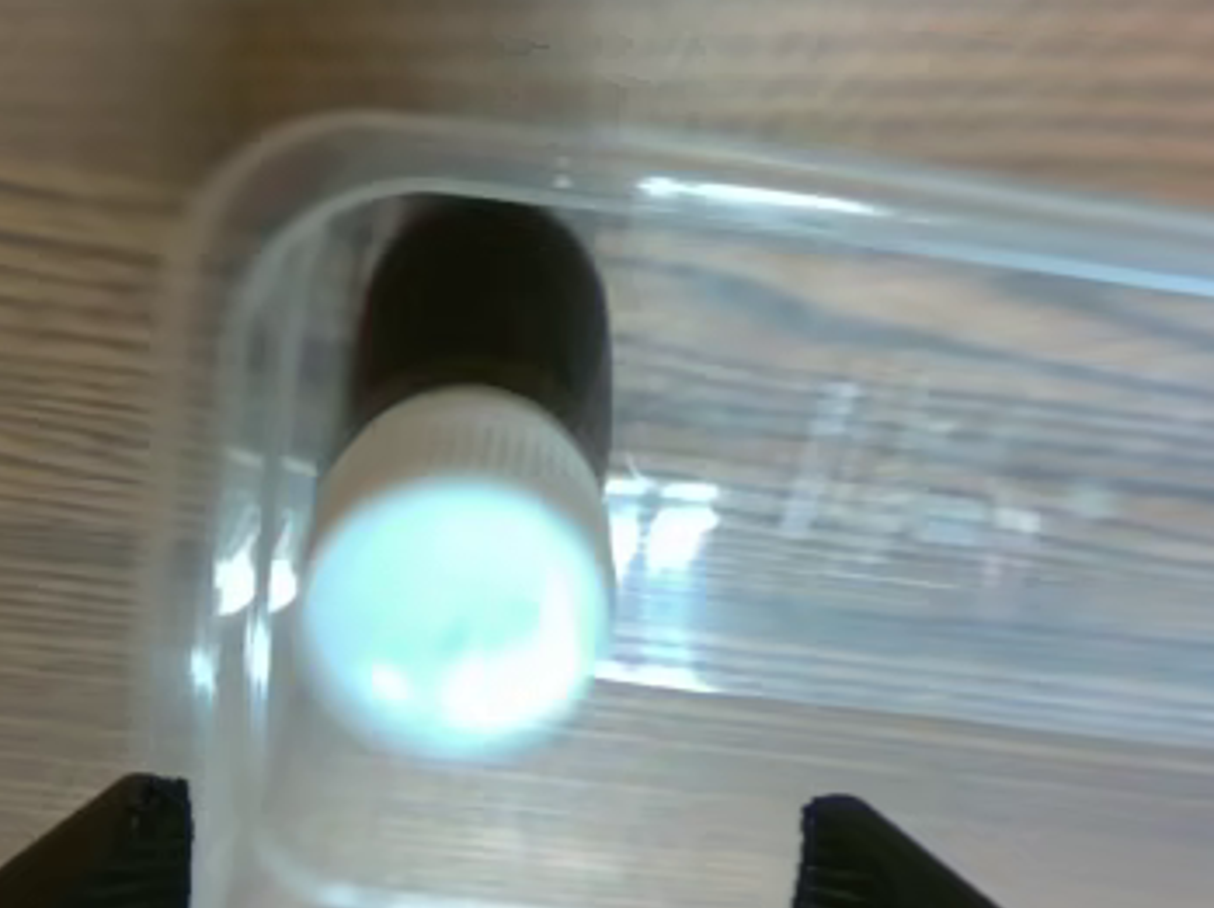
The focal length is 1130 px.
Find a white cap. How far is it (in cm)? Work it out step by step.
Position in the image: (457, 589)
Edge pixels: (457, 387), (457, 756)
Size in pixels = 756 - 387 = 369 px
Real size: about 3.5 cm
Distance = focal length * real size / size in pixels = 1130 * 3.5 / 369 = 10.7 cm
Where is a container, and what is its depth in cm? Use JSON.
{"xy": [1104, 481], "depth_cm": 22.7}
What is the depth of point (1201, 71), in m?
0.197
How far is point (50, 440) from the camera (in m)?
0.221
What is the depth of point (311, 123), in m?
0.198
